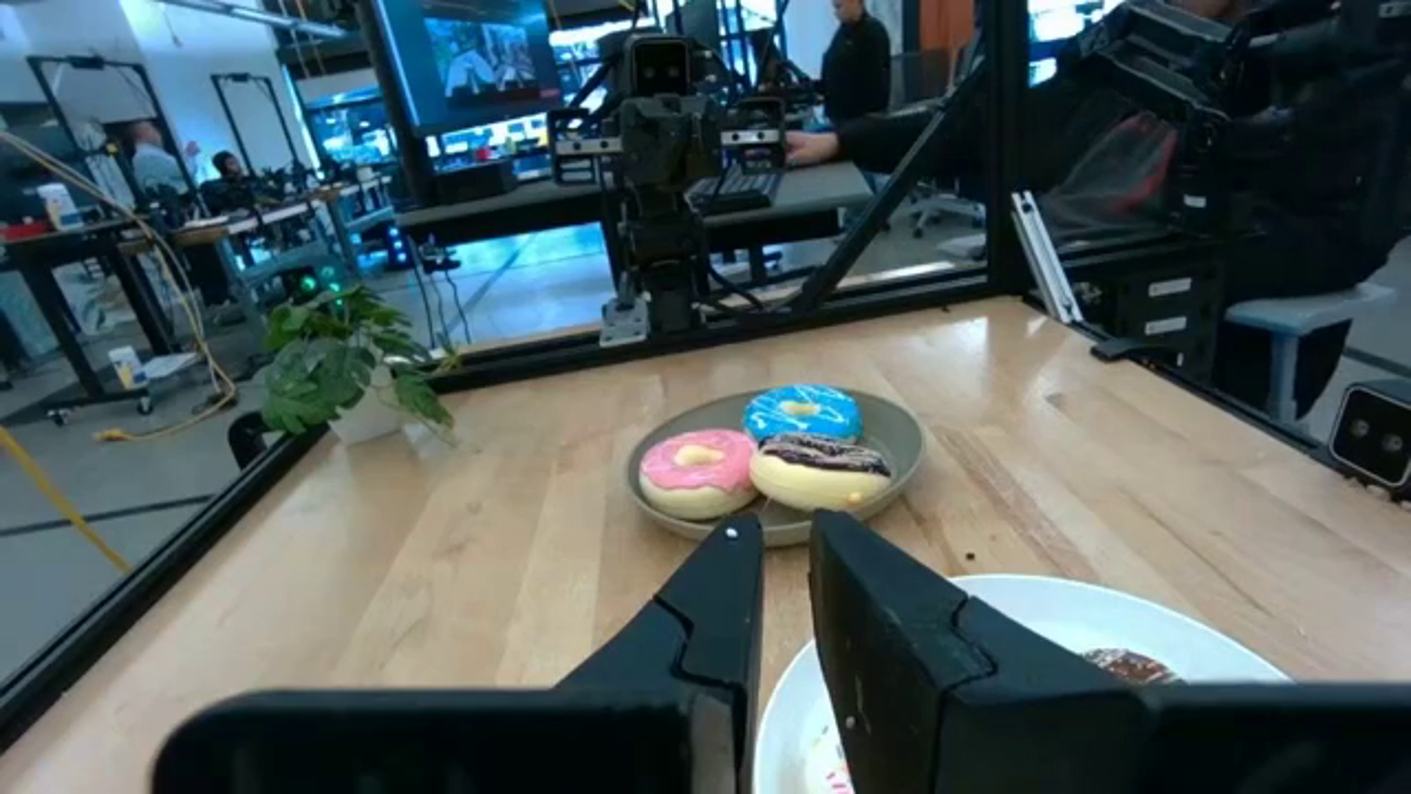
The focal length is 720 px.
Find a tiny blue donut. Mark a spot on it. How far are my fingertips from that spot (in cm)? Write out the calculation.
Where the fingertips would meet: at (777, 529), depth ≈ 11.0 cm
Tiny blue donut: at (796, 409), depth ≈ 50.8 cm
Ahead = object depth - fingertip depth = 50.8 - 11.0 = 39.8 cm
Right of the fingertips ≈ 5.1 cm
Down from the fingertips ≈ -1.5 cm
Distance = sqrt(ahead^2 + right^2 + down^2) = sqrt(39.8^2 + 5.1^2 + (-1.5)^2) = 40.2 cm
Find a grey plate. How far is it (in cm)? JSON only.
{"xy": [781, 530], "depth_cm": 39.4}
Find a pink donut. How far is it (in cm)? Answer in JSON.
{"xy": [693, 477], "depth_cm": 44.3}
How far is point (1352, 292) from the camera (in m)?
0.81
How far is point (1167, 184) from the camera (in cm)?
81.2
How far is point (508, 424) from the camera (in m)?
0.65
